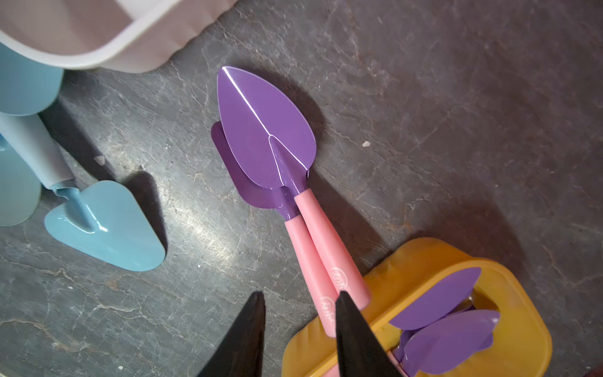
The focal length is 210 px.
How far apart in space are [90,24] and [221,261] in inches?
8.43

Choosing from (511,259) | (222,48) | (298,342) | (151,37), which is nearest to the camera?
(151,37)

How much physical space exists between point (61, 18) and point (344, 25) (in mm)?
222

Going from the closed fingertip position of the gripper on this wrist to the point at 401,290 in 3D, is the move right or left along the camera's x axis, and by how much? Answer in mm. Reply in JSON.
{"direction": "right", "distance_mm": 85}

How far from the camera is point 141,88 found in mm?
178

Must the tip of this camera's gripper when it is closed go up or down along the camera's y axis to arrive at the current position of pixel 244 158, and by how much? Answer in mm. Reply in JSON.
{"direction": "up", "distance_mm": 72}

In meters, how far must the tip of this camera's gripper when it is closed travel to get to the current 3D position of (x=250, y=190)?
0.118

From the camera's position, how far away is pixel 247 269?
0.222 meters

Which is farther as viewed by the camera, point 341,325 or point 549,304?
point 549,304

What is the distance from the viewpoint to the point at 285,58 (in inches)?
7.18

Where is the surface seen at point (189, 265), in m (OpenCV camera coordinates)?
(-0.110, 0.077, 0.216)

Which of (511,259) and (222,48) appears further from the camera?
(511,259)

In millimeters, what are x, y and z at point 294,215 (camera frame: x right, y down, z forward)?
(-3, 26, 194)

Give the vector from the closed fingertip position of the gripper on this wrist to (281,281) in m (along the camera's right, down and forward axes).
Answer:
(-0.018, 0.047, 0.133)

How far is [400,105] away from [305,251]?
153mm

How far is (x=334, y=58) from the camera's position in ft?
0.608

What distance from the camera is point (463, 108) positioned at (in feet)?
0.668

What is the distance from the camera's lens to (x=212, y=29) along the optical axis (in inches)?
6.82

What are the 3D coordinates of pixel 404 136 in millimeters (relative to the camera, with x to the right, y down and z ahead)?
(104, -43, 205)

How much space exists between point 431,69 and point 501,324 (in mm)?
254

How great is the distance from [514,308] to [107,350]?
0.412 metres

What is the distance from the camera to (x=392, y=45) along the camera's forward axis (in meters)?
0.187

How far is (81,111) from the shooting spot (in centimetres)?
17.8

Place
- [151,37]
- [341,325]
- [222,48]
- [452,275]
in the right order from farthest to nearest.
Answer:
[452,275] → [222,48] → [151,37] → [341,325]

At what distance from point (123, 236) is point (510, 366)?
0.386 metres

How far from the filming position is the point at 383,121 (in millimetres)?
200

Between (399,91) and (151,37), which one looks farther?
(399,91)
